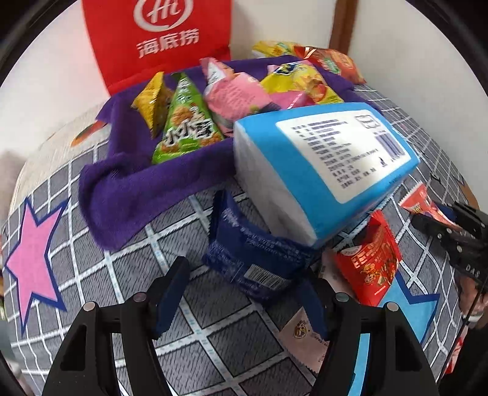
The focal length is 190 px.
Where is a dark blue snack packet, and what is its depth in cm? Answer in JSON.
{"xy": [261, 263], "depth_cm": 9.2}
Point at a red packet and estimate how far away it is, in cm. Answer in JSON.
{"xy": [368, 266], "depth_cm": 9.8}
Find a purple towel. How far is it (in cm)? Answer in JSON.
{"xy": [122, 191], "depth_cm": 10.7}
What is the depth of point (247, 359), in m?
0.090
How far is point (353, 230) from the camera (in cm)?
13.1
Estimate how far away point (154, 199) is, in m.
0.124
